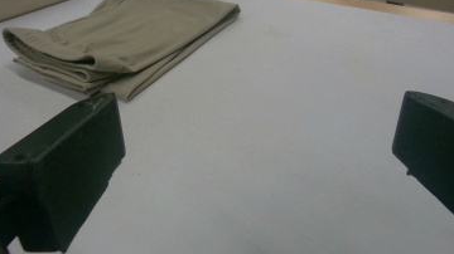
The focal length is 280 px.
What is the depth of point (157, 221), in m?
0.160
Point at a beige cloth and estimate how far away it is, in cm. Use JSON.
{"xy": [124, 44], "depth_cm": 31.2}
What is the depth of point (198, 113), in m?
0.233
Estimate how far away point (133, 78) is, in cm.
26.4
